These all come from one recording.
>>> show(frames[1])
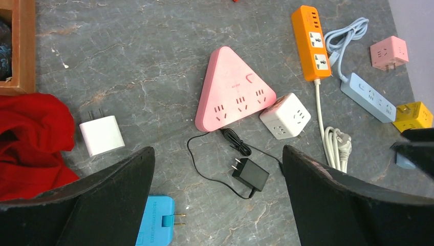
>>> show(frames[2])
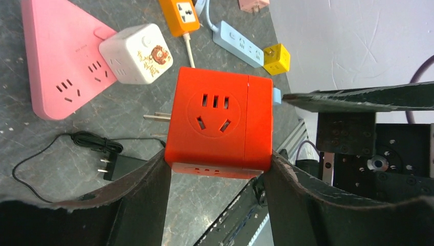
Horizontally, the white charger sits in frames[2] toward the left.
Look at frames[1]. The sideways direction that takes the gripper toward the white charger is right.
